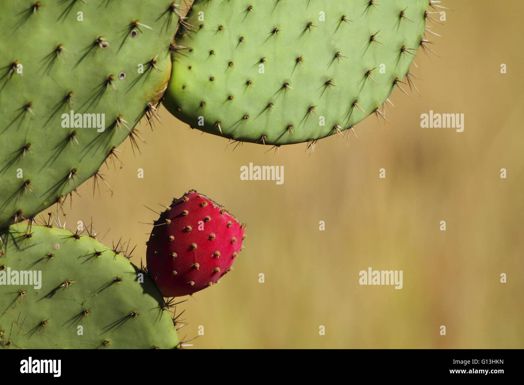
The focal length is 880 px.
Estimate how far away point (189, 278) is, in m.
0.514
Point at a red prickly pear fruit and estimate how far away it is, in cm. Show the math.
Position in the image: (192, 245)
Edge pixels: (160, 289), (220, 205)
Span in pixels = √((220 − 160)² + (289 − 205)²) = 103 px
Real span ≈ 6.0 cm
Depth = focal length × real span / span in pixels = 880 × 6.0 / 103 = 51.3 cm
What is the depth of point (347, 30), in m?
0.544
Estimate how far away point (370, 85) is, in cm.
55.5
